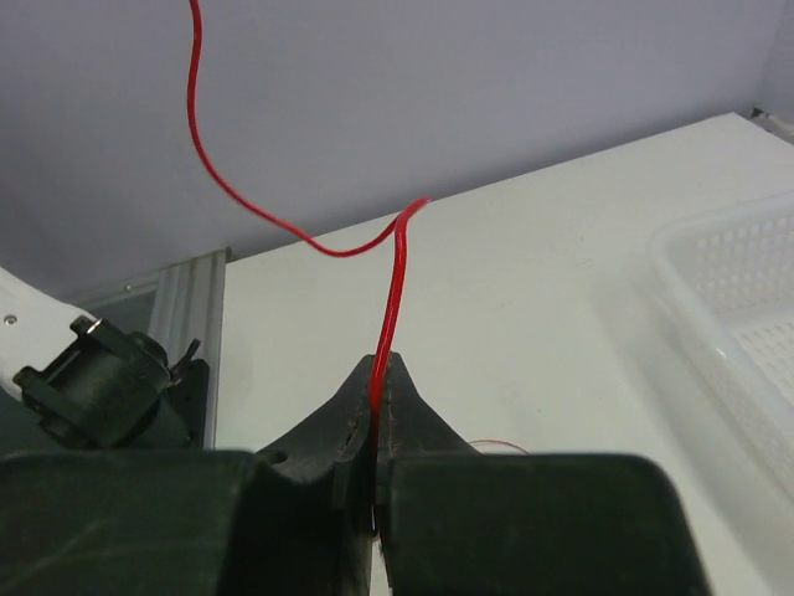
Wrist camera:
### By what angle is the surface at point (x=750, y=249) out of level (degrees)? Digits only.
78

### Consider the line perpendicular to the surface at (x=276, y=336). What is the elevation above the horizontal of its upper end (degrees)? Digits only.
90

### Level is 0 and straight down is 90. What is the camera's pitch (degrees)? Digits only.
44

